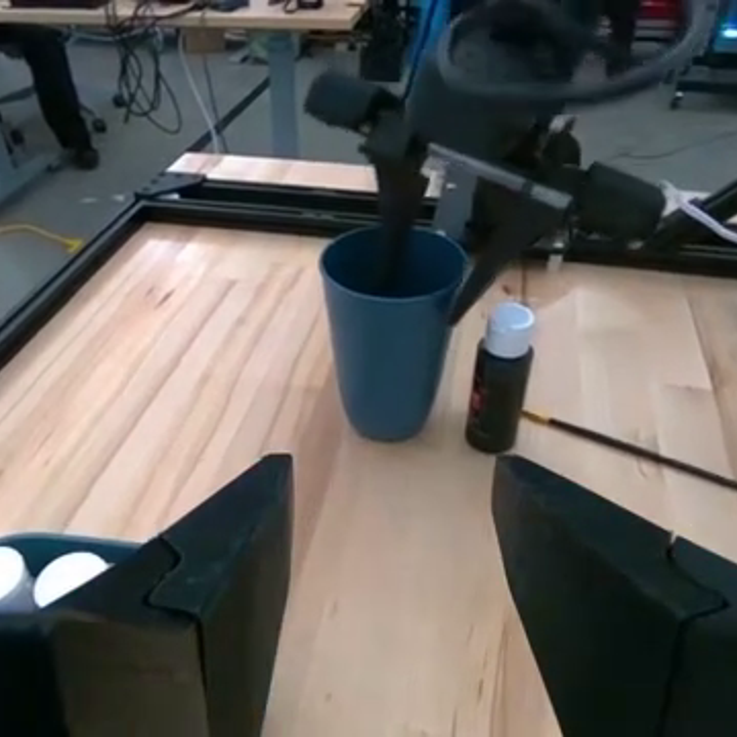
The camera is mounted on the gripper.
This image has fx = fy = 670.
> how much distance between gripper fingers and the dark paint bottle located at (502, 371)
0.292 m
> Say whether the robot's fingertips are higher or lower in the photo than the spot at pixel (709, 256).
lower
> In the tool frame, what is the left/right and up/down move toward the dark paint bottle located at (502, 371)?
0.086 m right, 0.075 m down
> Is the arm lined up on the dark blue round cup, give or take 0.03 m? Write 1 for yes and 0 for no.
0
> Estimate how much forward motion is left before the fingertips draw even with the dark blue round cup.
0.253 m
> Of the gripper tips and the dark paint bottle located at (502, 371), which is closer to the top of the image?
the dark paint bottle located at (502, 371)
